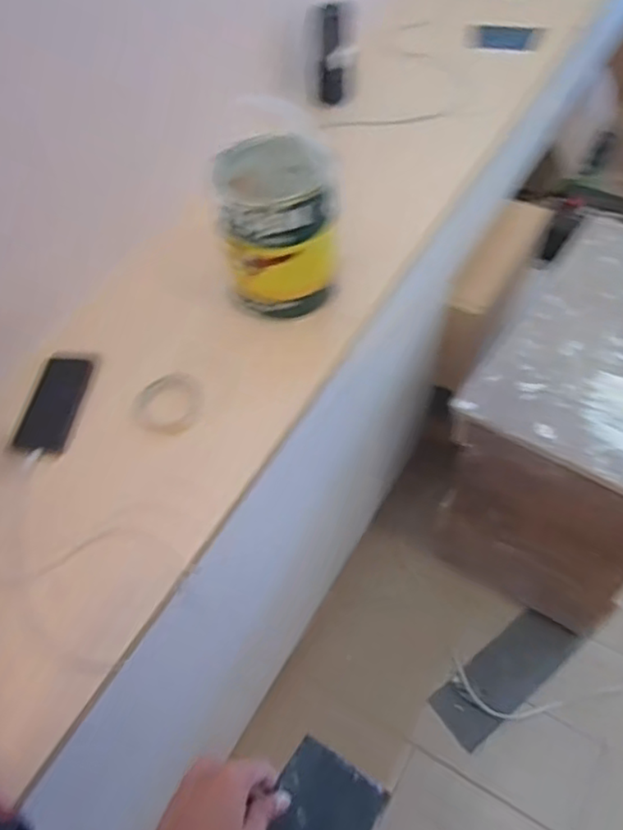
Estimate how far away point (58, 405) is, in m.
0.908
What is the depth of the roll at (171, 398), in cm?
88.8
